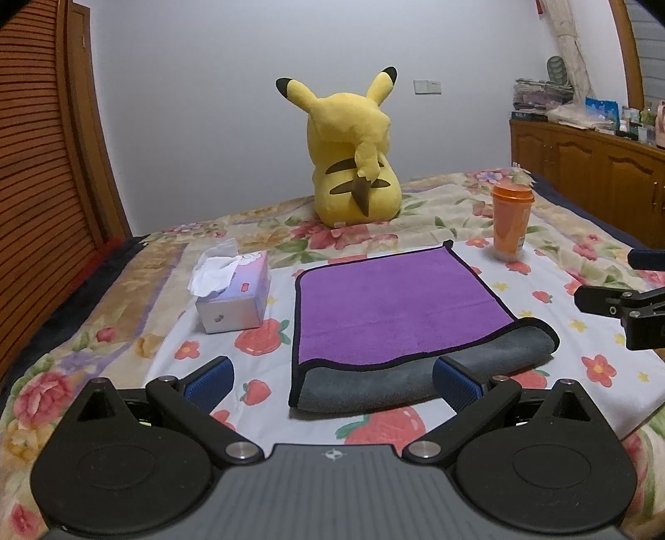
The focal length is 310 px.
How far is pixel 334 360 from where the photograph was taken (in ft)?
1.154

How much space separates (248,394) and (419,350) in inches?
7.95

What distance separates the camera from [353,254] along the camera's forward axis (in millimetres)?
651

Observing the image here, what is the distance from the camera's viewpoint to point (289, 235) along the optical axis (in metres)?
0.815

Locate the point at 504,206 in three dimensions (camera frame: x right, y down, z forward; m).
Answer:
(0.288, -0.138, 0.458)

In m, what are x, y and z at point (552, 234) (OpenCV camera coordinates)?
(0.521, -0.127, 0.604)

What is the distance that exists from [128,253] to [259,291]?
0.596 metres

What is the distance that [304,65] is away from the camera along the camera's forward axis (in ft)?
4.463

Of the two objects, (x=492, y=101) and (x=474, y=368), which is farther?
(x=492, y=101)

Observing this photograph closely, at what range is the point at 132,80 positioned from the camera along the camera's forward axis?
1.205 meters

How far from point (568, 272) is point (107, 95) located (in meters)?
2.274

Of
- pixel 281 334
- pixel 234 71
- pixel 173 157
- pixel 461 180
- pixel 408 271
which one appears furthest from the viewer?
pixel 173 157

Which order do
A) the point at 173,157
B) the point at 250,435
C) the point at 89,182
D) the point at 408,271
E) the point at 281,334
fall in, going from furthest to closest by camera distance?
the point at 173,157 > the point at 89,182 > the point at 408,271 > the point at 281,334 > the point at 250,435

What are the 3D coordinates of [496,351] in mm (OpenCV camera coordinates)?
(176, 70, 302)

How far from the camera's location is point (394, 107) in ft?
5.032

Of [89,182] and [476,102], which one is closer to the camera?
[89,182]

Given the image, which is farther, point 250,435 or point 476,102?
point 476,102

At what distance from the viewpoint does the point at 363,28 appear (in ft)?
4.161

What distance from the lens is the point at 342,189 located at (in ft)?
2.411

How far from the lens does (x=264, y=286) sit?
18.82 inches

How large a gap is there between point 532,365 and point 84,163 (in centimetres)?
111.2

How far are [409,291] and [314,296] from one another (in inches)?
5.80

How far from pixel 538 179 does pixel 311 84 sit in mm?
1236
